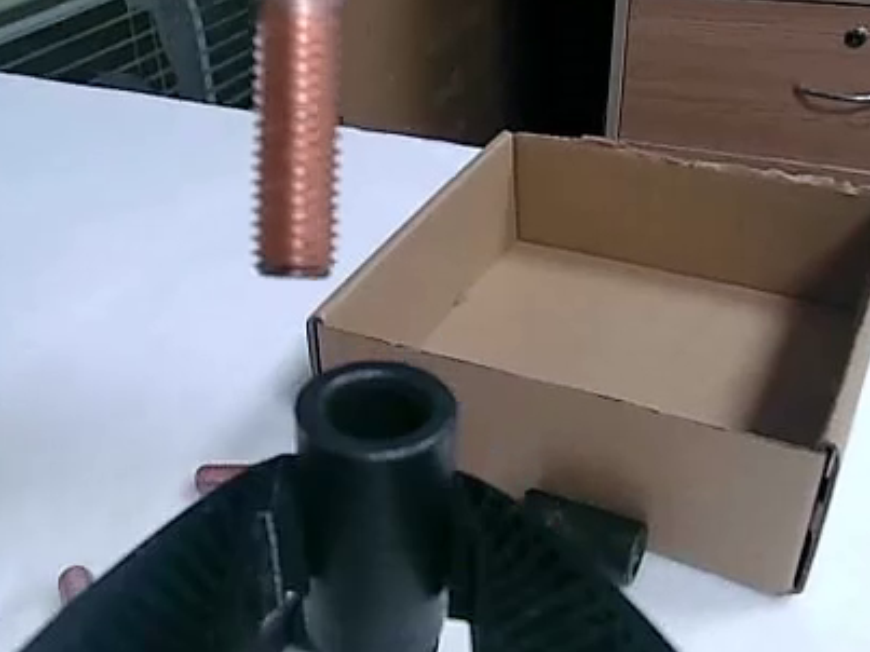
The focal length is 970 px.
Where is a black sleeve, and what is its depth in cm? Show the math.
Position in the image: (378, 510)
Edges: (304, 526), (453, 527)
Size in the image = √((453 - 304)² + (527 - 526)²) = 149 px
True size ≈ 2.0 cm
Distance = focal length × true size / size in the image = 970 × 2.0 / 149 = 13.0 cm
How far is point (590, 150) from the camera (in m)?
0.383
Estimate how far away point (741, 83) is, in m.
1.090
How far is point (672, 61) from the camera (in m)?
1.109
